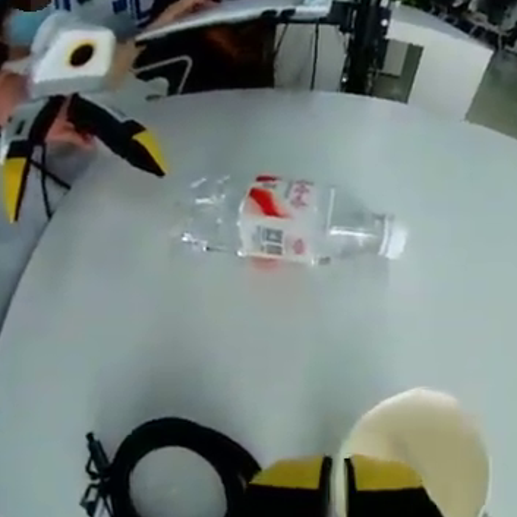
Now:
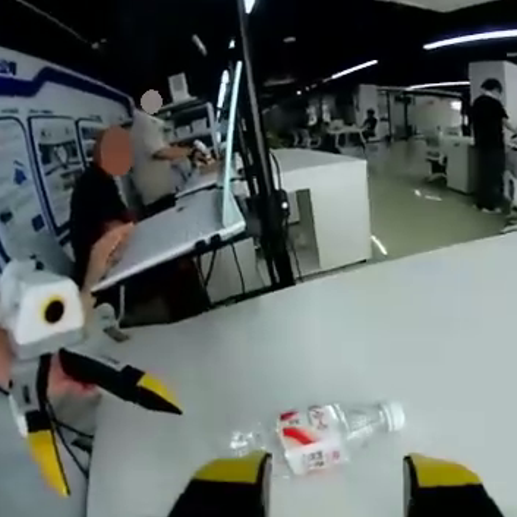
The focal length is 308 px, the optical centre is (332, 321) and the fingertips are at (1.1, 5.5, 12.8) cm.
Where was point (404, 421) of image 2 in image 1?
[401, 251]
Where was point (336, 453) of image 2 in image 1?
[300, 243]
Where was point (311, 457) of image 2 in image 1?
[266, 235]
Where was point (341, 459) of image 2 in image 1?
[305, 257]
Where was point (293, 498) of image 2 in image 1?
[221, 280]
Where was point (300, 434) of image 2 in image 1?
[269, 201]
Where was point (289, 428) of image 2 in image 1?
[259, 190]
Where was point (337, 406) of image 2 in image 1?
[332, 192]
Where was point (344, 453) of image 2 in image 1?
[312, 250]
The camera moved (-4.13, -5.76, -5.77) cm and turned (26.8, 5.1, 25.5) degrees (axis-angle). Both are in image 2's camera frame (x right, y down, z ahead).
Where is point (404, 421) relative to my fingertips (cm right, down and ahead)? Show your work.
In image 1: (401, 251)
Lens distortion: too large to triangulate
Depth by eye ≈ 27.9 cm
Right of the camera ≈ 6.9 cm
Down from the camera ≈ 9.6 cm
Offset = (right, down, depth) − fingertips = (6.9, 9.6, 27.9) − (1.1, 5.5, 12.8) = (5.8, 4.1, 15.1) cm
Is that point where the fingertips would close? no
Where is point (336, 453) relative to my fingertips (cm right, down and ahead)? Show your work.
In image 1: (300, 243)
Lens distortion: small
With the camera's turn undone = (300, 243) rotated by (-26.8, -5.1, -25.5) degrees = (273, 413)
Disparity in x = 273 − 336 = -63 px
Pixels from centre = 273 − 332 = -59 px
Depth = (focal length × move right − pixels from centre × move ahead) ÷ disparity = (308 × (-4.13) − (-59) × (-5.77)) ÷ (-63) = (-1272.04 − 340.43) ÷ (-63) = -1612.47 ÷ (-63) = 25.6 cm
Right of the camera ≈ 0.3 cm
Down from the camera ≈ 11.7 cm
Offset = (right, down, depth) − fingertips = (0.3, 11.7, 25.6) − (1.1, 5.5, 12.8) = (-0.8, 6.2, 12.8) cm
Is that point where the fingertips would close? no
